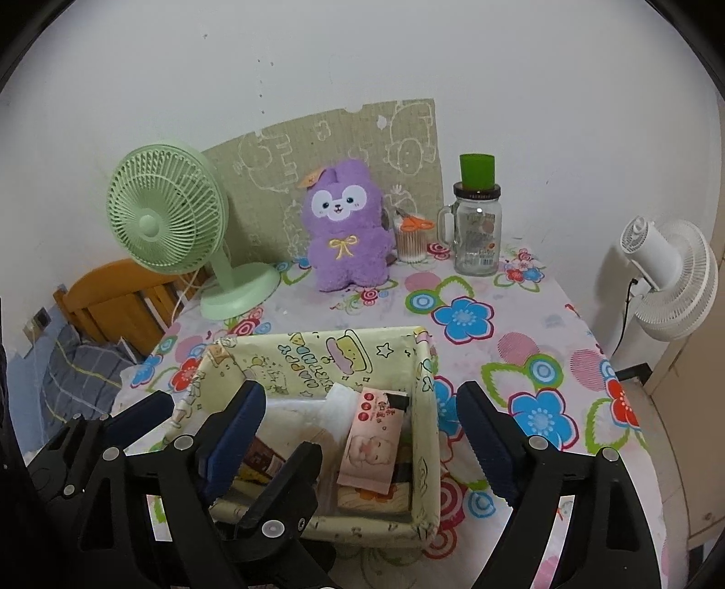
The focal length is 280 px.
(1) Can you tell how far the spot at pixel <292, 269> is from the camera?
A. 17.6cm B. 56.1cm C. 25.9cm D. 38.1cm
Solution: B. 56.1cm
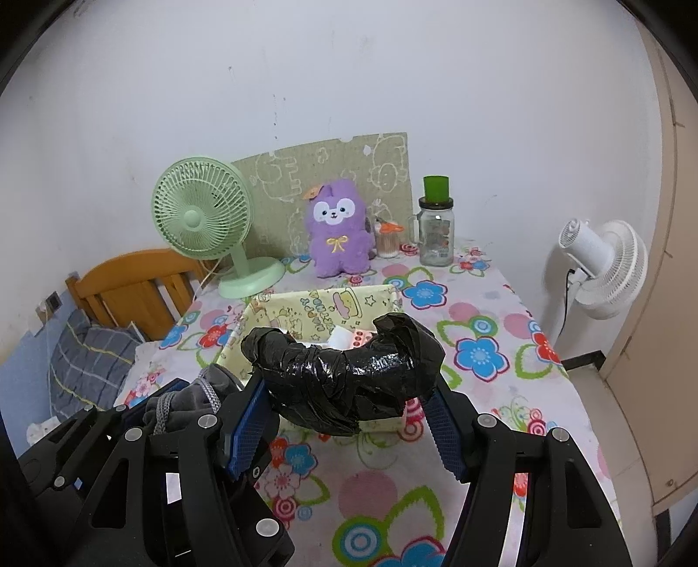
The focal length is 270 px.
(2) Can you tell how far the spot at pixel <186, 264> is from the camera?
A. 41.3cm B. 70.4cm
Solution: B. 70.4cm
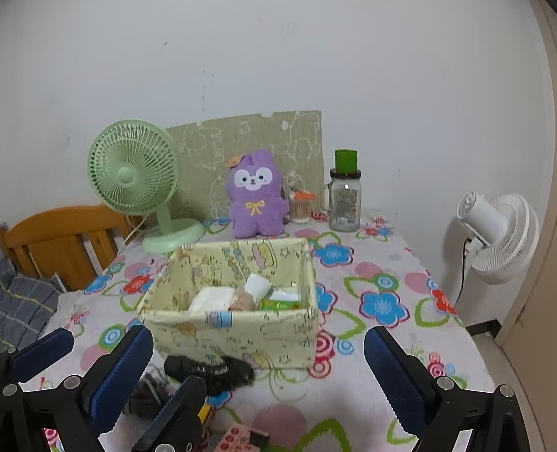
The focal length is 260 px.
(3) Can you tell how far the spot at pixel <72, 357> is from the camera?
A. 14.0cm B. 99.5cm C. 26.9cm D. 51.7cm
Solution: C. 26.9cm
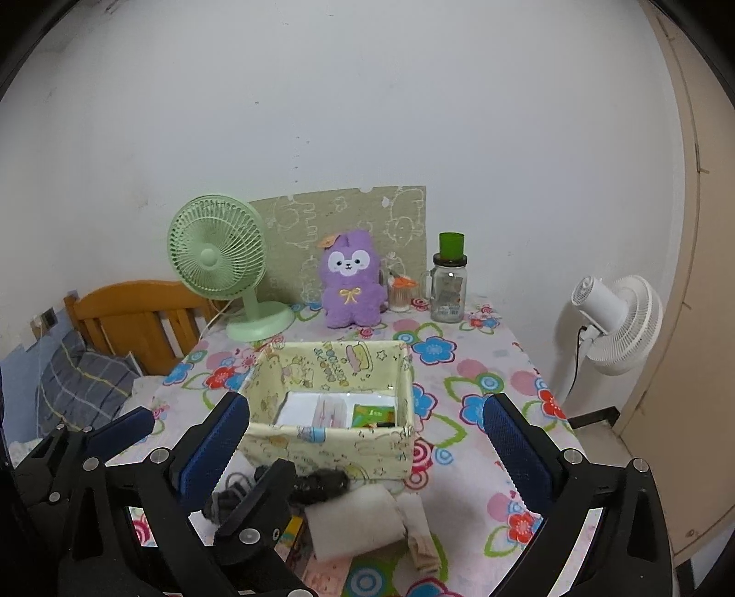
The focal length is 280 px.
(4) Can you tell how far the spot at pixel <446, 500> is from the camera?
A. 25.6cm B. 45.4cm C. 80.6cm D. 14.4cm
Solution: A. 25.6cm
